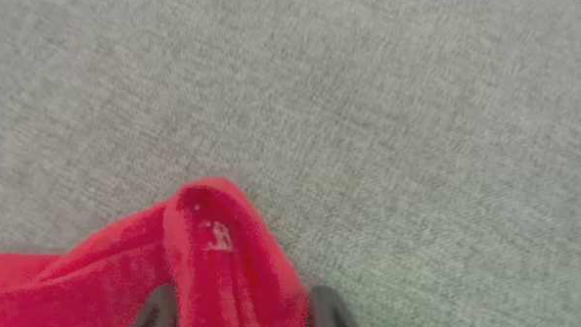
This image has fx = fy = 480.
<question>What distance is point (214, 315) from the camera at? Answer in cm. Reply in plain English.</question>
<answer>The distance from the camera to point (214, 315) is 10.0 centimeters.</answer>
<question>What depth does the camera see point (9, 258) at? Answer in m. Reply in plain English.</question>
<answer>The range from the camera to point (9, 258) is 0.104 meters.</answer>
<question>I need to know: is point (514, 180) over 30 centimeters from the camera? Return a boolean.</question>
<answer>false</answer>
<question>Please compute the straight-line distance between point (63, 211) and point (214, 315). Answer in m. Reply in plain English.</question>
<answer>The Euclidean distance from point (63, 211) to point (214, 315) measures 0.045 meters.</answer>
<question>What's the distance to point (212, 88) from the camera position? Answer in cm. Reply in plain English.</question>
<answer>The z-distance from the camera to point (212, 88) is 13.2 centimeters.</answer>
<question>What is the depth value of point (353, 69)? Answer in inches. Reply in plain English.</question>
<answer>In camera coordinates, point (353, 69) has a depth of 5.7 inches.</answer>
